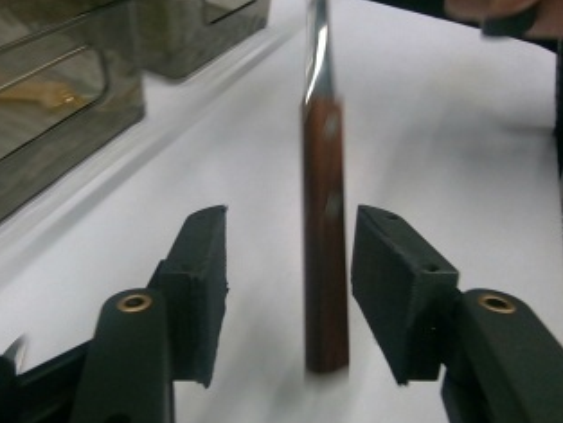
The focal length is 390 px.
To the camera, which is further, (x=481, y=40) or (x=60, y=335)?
(x=481, y=40)

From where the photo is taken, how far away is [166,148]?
0.777 feet

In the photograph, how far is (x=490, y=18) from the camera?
0.237m

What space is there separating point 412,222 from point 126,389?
0.202 metres

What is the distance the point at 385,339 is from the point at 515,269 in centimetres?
16.5

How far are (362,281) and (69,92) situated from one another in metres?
0.234

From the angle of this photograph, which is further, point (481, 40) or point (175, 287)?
point (481, 40)

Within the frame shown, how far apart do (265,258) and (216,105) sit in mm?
134

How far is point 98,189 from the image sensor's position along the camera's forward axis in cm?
20.6

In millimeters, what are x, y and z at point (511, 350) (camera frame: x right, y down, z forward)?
(33, 20, 59)

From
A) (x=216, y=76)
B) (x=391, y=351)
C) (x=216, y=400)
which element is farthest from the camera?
(x=216, y=76)

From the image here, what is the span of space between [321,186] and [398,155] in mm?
173

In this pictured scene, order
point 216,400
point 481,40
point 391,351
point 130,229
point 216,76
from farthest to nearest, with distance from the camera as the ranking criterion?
point 481,40, point 216,76, point 130,229, point 216,400, point 391,351

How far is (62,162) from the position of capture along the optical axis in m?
0.201

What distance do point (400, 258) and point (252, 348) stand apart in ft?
0.336

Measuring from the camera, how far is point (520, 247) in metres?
0.226

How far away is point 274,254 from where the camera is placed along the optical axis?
0.197 metres

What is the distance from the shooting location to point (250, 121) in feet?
0.881

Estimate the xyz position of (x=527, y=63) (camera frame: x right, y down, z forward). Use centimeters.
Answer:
(23.7, -14.3, 39.1)

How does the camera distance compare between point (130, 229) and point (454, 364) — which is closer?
point (454, 364)

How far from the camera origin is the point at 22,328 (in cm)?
15.2

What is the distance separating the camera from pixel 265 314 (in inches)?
6.86

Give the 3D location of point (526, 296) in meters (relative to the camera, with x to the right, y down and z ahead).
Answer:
(0.123, 0.043, 0.204)
